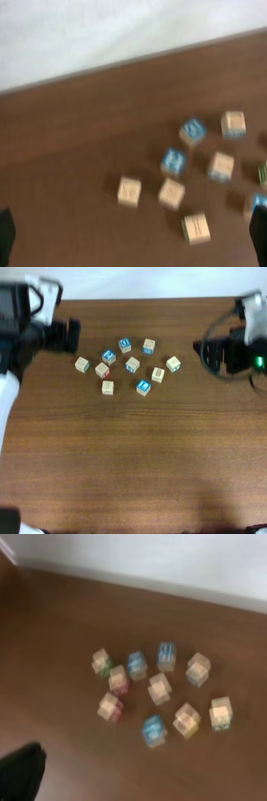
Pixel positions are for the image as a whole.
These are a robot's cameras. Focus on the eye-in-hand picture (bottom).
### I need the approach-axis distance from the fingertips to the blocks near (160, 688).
31.9 cm

